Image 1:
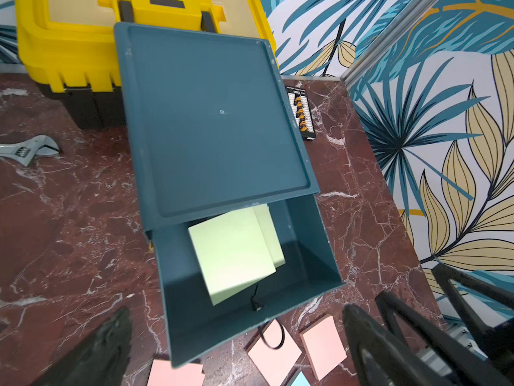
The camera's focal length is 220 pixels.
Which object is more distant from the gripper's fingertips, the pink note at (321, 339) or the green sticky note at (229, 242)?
The pink note.
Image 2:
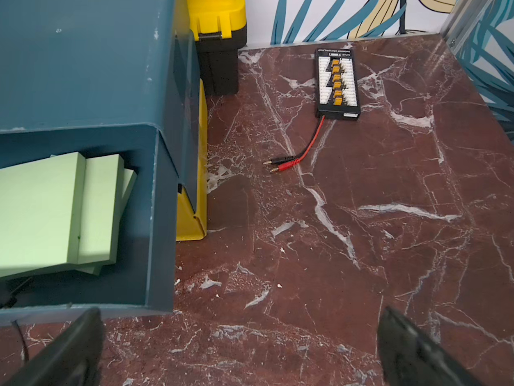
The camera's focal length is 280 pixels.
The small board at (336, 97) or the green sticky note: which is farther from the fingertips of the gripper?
The small board.
